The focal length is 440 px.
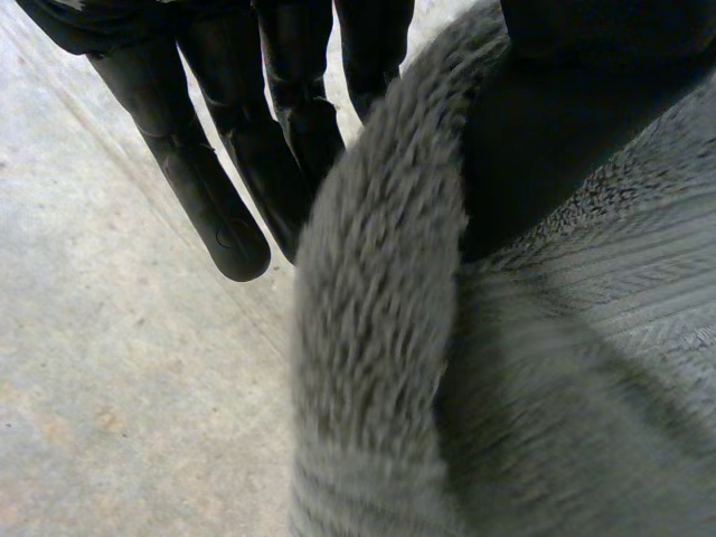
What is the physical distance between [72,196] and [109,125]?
0.13m

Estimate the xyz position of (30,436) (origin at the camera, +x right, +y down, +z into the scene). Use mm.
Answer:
(-436, 219, 578)

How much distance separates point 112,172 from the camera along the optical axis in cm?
68.2

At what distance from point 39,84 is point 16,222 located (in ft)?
0.74

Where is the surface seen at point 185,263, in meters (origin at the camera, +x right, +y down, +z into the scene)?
(-0.273, -0.014, 0.687)

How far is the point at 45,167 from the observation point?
0.65m

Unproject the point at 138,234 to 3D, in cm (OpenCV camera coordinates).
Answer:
(-34.1, -5.8, 67.5)

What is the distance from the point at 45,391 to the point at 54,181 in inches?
12.02

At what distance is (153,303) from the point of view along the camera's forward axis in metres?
0.66

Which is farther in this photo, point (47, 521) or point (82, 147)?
point (82, 147)

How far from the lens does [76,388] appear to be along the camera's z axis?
60.6 centimetres

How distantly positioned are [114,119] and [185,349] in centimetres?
38.8

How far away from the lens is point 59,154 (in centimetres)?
66.3

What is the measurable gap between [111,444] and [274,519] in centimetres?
25.7

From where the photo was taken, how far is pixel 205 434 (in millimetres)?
644

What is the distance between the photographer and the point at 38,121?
664 millimetres

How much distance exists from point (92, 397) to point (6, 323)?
15.3 centimetres

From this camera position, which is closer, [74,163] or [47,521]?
[47,521]

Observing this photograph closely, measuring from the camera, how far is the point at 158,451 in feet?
2.04

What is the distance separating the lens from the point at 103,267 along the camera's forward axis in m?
0.65
